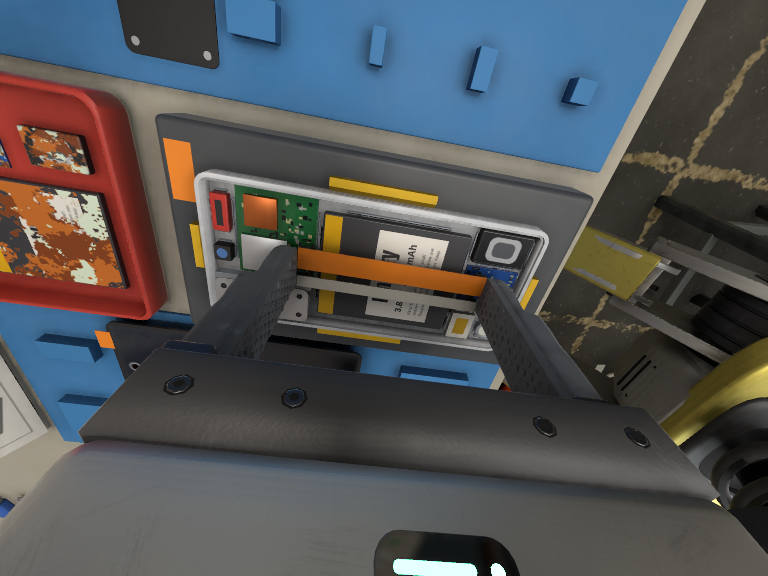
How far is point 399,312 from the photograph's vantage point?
169 mm

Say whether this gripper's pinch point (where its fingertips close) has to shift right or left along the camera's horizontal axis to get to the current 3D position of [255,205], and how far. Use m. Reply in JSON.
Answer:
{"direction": "left", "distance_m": 0.062}

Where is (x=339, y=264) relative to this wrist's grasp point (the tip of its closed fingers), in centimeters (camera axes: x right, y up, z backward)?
(-2.5, 0.7, 0.6)

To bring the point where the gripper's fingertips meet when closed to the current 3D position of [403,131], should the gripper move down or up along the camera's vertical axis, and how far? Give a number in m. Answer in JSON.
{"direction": "up", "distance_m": 0.071}

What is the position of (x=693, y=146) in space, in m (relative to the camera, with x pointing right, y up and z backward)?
(0.897, 0.410, -0.882)

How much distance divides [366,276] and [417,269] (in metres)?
0.025

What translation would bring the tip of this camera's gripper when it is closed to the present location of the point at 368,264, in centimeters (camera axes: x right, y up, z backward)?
(-1.1, 0.7, 0.6)

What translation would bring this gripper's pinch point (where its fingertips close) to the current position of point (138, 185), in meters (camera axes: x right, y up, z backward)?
(-0.128, 0.048, -0.002)

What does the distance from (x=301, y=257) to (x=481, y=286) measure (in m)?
0.089

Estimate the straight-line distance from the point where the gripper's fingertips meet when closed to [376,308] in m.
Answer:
0.023

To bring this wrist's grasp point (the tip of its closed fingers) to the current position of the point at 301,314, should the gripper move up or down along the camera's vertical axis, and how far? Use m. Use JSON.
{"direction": "down", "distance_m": 0.019}

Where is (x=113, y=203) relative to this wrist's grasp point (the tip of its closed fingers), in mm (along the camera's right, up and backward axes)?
(-147, 41, -9)

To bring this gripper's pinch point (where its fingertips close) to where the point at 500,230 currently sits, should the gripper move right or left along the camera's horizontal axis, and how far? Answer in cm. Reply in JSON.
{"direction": "right", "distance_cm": 5.2}

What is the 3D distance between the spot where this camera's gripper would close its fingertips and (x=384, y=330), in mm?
37

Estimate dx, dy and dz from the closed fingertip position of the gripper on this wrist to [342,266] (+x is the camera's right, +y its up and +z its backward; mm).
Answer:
(-24, 6, 6)

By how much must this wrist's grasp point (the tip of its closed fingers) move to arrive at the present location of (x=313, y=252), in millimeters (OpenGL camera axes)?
(-37, 13, 9)

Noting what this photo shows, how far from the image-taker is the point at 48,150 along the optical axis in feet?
0.474

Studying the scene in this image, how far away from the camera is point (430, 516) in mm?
44

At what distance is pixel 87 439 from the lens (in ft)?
0.153
